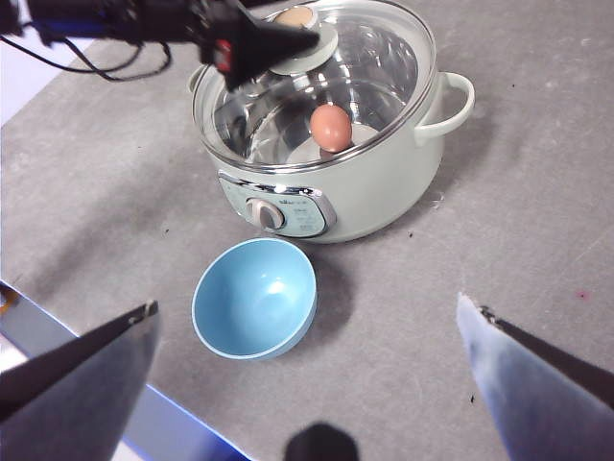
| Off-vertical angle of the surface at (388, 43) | 20 deg |
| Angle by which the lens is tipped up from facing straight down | 36 deg |
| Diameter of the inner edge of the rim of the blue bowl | 0.11 m |
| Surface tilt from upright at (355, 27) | 19 deg |
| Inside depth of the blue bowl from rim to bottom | 0.05 m |
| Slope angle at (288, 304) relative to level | 19 deg |
